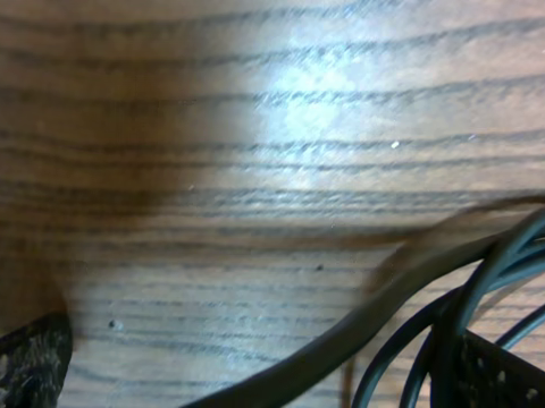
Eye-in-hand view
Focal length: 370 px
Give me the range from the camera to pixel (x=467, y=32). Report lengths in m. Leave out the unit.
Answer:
0.092
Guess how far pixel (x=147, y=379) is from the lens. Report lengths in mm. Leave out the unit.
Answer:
102
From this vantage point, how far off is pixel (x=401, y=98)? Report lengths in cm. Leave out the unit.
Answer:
9.4
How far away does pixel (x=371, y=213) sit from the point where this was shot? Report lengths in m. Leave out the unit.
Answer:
0.101
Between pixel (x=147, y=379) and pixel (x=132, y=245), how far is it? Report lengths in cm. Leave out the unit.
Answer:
4.1
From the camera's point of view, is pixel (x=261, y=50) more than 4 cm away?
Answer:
Yes.
